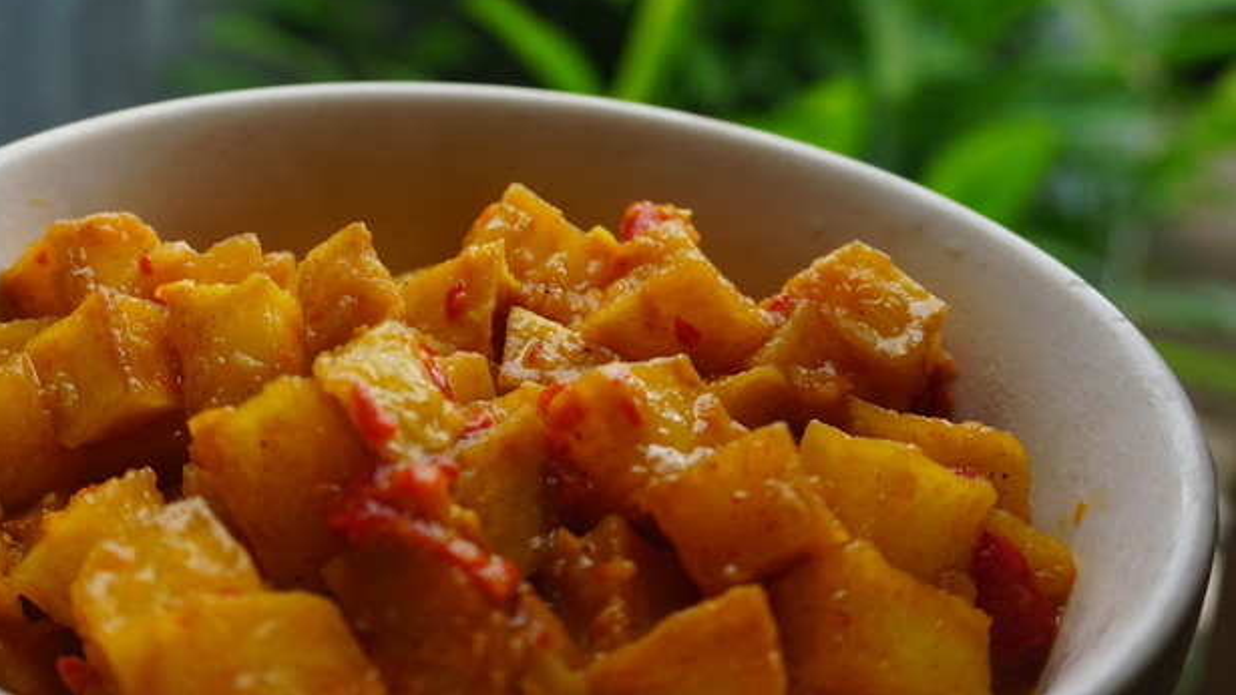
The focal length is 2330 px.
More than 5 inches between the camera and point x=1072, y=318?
yes
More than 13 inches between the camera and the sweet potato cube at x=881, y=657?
no
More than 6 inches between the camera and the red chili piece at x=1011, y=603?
yes
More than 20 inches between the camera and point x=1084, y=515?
no
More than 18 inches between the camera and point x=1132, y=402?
no
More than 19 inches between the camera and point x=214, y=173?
no
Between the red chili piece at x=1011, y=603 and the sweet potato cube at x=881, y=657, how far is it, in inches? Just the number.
0.8
